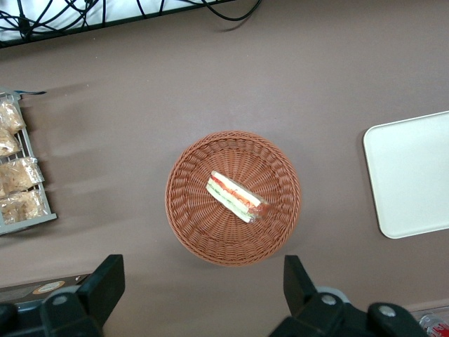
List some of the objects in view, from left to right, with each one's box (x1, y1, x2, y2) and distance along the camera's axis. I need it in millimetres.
1. plastic-wrapped bread: [0, 100, 25, 135], 625 mm
2. plastic-wrapped bread: [0, 128, 21, 157], 622 mm
3. plastic-wrapped bread: [0, 157, 43, 193], 624 mm
4. wrapped sandwich: [0, 190, 48, 225], 616 mm
5. plastic-wrapped bread: [8, 190, 48, 220], 626 mm
6. brown wicker basket: [166, 131, 301, 266], 634 mm
7. plastic-wrapped bread: [206, 171, 269, 223], 522 mm
8. white tray: [363, 112, 449, 239], 627 mm

